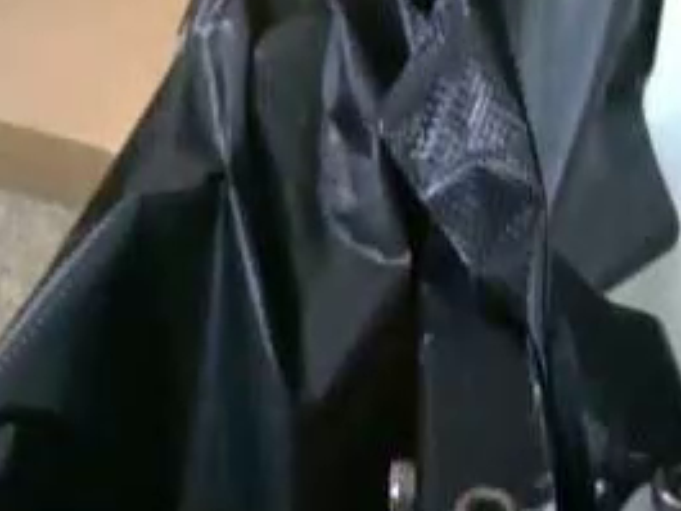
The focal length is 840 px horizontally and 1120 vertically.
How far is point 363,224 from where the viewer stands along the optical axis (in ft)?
0.48

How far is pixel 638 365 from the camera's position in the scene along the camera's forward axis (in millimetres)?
109

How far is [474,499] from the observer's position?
0.09 m

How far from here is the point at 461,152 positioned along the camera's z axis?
12.9 cm

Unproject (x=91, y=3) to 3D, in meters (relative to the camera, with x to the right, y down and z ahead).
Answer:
(-0.145, -0.111, 0.514)

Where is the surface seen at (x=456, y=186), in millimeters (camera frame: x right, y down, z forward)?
(18, -8, 130)

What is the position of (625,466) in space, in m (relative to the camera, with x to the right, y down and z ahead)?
(0.035, 0.019, 0.098)

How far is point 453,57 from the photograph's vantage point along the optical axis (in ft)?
0.42

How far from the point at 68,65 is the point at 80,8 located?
32mm

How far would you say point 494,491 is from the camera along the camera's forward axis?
0.09 m

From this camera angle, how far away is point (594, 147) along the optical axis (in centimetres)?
14.0

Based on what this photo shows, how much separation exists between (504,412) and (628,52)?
0.06 meters

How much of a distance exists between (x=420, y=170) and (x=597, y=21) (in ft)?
0.12

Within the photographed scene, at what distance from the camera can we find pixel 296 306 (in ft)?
0.48

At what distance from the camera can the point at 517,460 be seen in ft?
0.34

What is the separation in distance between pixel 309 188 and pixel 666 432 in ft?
0.24
